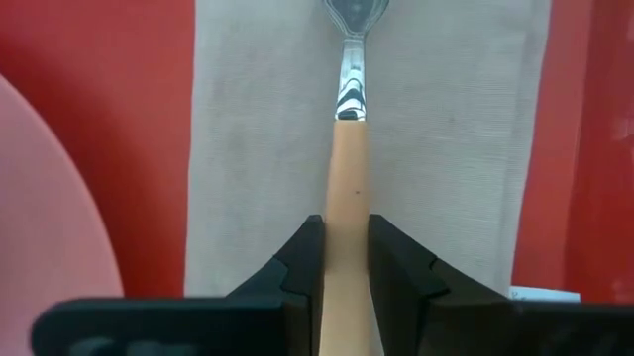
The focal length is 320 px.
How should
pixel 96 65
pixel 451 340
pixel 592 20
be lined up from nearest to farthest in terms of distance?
pixel 451 340
pixel 592 20
pixel 96 65

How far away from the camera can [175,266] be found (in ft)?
0.416

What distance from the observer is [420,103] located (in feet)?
0.352

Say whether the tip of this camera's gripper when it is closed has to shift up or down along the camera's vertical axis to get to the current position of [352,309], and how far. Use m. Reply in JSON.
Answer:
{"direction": "down", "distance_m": 0.023}

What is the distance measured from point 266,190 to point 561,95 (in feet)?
0.347

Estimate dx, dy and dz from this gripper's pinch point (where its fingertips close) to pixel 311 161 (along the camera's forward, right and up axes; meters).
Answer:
(0.006, -0.012, 0.024)

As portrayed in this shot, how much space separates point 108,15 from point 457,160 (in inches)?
5.58

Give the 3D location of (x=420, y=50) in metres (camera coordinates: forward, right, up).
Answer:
(0.106, 0.035, 0.042)

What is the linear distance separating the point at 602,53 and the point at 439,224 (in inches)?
2.92

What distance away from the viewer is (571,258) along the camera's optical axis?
0.351ft

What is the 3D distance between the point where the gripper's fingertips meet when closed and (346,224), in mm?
8

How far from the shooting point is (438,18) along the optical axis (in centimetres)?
10.5

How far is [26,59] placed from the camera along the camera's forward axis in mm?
127

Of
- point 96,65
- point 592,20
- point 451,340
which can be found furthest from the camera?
point 96,65

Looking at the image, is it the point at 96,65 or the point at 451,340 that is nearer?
the point at 451,340

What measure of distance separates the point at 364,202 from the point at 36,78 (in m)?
0.139

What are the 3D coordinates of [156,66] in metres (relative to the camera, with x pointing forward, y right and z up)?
(0.123, -0.062, 0.043)

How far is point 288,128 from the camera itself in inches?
4.51

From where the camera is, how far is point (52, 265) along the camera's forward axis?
0.123 metres

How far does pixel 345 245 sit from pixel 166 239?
7.4 cm

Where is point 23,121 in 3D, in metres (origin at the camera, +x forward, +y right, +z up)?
(0.115, -0.107, 0.020)

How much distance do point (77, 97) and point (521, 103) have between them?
16.4 cm

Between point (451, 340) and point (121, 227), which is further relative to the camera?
point (121, 227)

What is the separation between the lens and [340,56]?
110mm

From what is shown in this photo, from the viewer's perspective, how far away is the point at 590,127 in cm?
10.2

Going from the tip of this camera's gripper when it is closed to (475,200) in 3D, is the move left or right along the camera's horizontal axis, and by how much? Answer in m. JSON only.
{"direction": "right", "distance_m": 0.043}

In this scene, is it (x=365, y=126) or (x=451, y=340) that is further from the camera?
(x=365, y=126)
